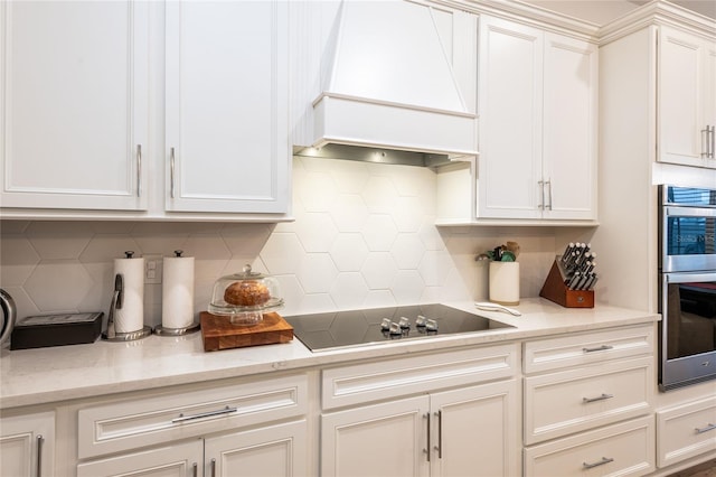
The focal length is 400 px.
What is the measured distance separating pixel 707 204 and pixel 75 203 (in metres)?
2.95

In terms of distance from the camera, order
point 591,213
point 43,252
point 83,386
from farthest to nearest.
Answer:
point 591,213 → point 43,252 → point 83,386

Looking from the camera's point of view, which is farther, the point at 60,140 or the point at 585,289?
the point at 585,289

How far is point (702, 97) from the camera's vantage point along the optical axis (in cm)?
222

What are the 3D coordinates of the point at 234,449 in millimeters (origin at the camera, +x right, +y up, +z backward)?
(-391, -667, -1272)

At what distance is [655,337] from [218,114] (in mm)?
2326

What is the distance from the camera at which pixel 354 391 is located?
144cm

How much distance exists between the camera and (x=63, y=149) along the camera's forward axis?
1.31 m

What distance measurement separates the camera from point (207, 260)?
182 cm

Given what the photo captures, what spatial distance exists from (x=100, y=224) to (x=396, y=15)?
1542 mm

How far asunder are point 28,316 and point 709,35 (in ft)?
11.7

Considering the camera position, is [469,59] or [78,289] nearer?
[78,289]

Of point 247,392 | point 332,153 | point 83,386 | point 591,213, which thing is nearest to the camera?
point 83,386

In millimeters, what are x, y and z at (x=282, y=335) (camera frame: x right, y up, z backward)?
(-280, -359, -1494)

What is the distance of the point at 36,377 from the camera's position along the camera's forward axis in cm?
116

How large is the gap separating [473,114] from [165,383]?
1.59 m

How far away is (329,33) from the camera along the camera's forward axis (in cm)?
170

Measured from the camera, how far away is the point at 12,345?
139 centimetres

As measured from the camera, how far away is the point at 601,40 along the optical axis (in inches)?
90.5

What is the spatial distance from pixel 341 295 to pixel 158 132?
1110 millimetres

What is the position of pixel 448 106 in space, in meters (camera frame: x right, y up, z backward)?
(0.40, 0.58, -1.79)

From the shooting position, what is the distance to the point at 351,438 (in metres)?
1.43

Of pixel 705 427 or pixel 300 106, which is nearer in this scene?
pixel 300 106
